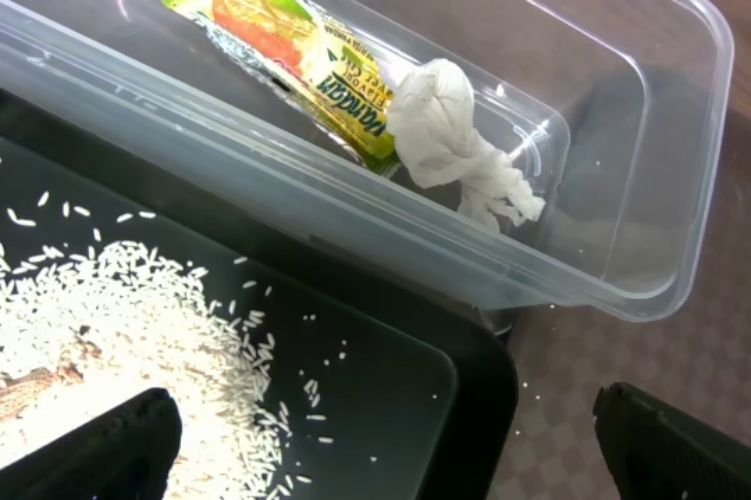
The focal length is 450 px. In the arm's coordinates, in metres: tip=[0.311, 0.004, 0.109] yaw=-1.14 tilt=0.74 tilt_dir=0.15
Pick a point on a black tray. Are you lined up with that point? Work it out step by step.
Black tray: pixel (423, 354)
Going straight down, the gripper lands at: (316, 386)
Gap right in the picture ≈ 0.051 m
Gap up in the picture ≈ 0.015 m
Picture right, in the arm's axes = (cos(yaw), sin(yaw)) = (cos(-1.14), sin(-1.14)) = (0.418, -0.909)
Picture up, in the arm's axes = (-sin(yaw), cos(yaw)) = (0.909, 0.418)
Move = gap right × picture right + gap up × picture up = 0.051 × (0.418, -0.909) + 0.015 × (0.909, 0.418) = (0.035, -0.040) m
Target = tip + move = (0.311, 0.004) + (0.035, -0.040) = (0.346, -0.036) m
Distance to move = √(0.035² + (-0.040)²) = 0.053 m
Lined up (within 0.02 m)? 0.053 ≥ 0.02, so no
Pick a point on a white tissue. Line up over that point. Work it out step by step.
White tissue: pixel (444, 152)
Going straight down, the gripper lands at: (316, 386)
Gap right in the picture ≈ 0.044 m
Gap up in the picture ≈ 0.099 m
Picture right, in the arm's axes = (cos(yaw), sin(yaw)) = (cos(-1.14), sin(-1.14)) = (0.418, -0.909)
Picture up, in the arm's axes = (-sin(yaw), cos(yaw)) = (0.909, 0.418)
Move = gap right × picture right + gap up × picture up = 0.044 × (0.418, -0.909) + 0.099 × (0.909, 0.418) = (0.108, 0.001) m
Target = tip + move = (0.311, 0.004) + (0.108, 0.001) = (0.419, 0.005) m
Distance to move = √(0.108² + 0.001²) = 0.108 m
Lined up before the move (within 0.02 m)? 0.108 ≥ 0.02, so no
